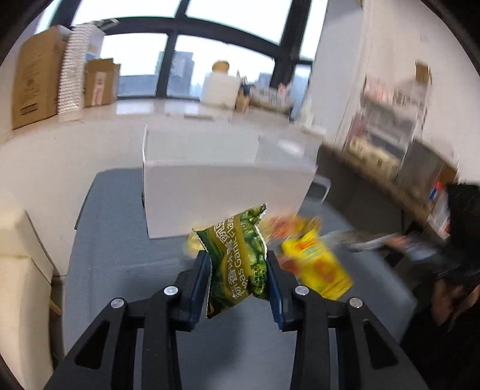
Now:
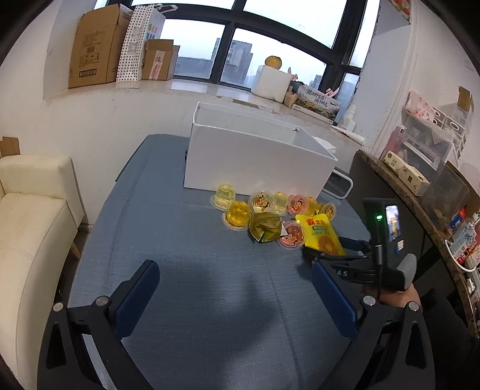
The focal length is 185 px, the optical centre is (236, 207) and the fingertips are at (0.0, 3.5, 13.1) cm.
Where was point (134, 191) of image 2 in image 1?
[96, 258]
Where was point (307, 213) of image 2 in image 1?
[293, 235]
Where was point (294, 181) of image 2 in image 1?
[270, 200]
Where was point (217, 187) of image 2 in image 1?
[188, 229]
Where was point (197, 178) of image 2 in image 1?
[162, 224]
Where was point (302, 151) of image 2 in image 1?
[274, 171]
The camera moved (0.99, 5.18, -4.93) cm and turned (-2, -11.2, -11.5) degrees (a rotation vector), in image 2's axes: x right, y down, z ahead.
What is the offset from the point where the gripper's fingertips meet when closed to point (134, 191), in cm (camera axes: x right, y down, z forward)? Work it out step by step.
Same point in image 1: (96, 258)
Lens distortion: too large to triangulate
Depth by eye ~ 27.8 cm
Right of the camera ~ -17.2 cm
Down from the camera ~ -2.7 cm
From the fingertips = (right, down, depth) - fingertips = (-17.2, -2.7, 27.8) - (0.0, 3.5, 13.1) = (-17.2, -6.2, 14.7) cm
Between the fingers? no
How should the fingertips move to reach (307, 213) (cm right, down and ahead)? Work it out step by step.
Same point in image 1: (293, 235)
Lens distortion: small
With the camera's turn undone = (293, 235) rotated by (2, 11.2, 11.5) degrees = (328, 246)
Shift in y = 246 - 213 = 33 px
Pixels from centre = 246 - 207 = 39 px
Depth = (focal length * move down - pixels from centre * move ahead) / shift = (185 * 5.18 - 39 * (-4.93)) / 33 = (958.3 - (-192.27)) / 33 = 1150.57 / 33 = 34.9 cm
Right of the camera ~ 14.0 cm
Down from the camera ~ 1.1 cm
From the fingertips = (right, down, depth) - fingertips = (14.0, 1.1, 34.9) - (0.0, 3.5, 13.1) = (14.0, -2.4, 21.8) cm
Between the fingers? no
